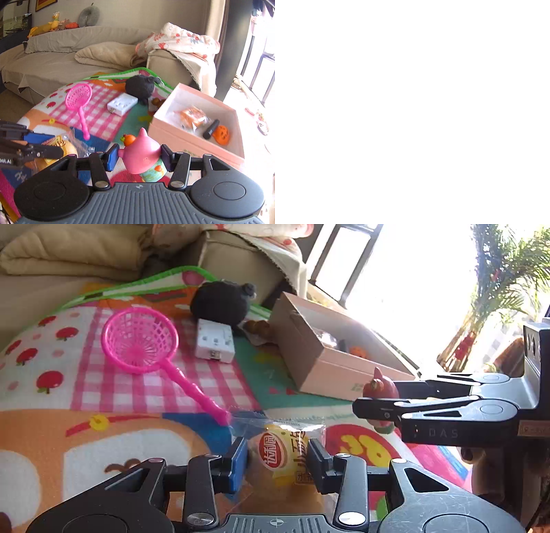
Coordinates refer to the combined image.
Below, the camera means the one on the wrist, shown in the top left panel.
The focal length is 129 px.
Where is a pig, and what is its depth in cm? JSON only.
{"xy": [141, 151], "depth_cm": 12.1}
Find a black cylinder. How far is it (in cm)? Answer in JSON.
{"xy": [211, 129], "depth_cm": 28.5}
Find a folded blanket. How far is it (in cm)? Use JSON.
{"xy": [106, 55], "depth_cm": 67.8}
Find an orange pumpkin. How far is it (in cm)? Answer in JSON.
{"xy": [222, 135], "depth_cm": 27.4}
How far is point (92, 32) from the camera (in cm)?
100.3
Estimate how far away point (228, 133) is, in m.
0.276
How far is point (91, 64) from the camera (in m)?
0.750
